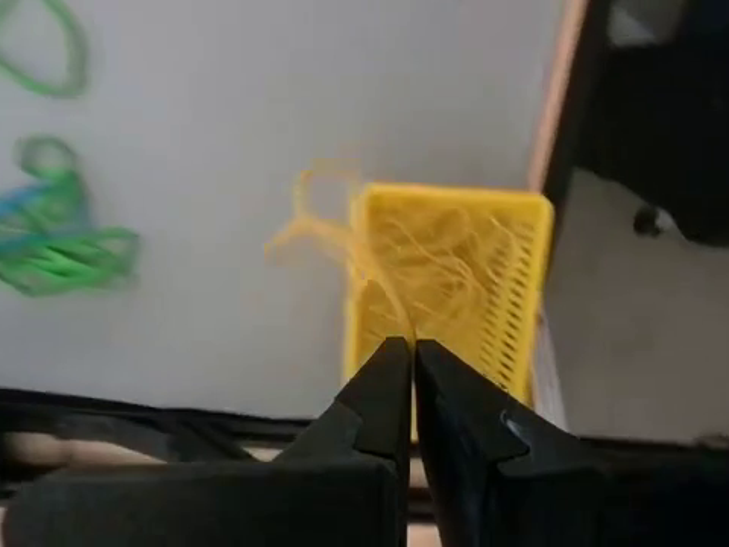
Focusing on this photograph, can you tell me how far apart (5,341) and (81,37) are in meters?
0.19

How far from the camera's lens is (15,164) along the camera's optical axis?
287 mm

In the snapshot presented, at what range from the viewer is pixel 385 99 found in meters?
0.31

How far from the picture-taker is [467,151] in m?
0.33

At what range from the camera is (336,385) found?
1.151ft

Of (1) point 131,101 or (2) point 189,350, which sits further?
(2) point 189,350

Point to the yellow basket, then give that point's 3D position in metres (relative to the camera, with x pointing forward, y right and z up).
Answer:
(483,259), at (0.331, 0.080, 0.010)

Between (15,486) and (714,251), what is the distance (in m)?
1.53

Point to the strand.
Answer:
(391, 310)

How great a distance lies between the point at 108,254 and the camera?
1.005 ft

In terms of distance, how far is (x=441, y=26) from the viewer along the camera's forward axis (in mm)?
308

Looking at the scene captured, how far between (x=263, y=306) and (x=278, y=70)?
14.9 cm

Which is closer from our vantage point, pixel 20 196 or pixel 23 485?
pixel 20 196

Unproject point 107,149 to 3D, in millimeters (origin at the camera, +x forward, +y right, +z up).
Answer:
(293, -154, 74)

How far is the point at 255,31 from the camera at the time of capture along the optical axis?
29.2 centimetres

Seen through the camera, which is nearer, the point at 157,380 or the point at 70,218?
the point at 70,218

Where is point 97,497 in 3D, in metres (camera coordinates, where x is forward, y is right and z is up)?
(0.035, -0.019, -0.016)

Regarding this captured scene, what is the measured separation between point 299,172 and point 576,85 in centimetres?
19.5

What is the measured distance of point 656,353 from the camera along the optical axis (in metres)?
1.34

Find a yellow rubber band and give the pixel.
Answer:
(309, 228)
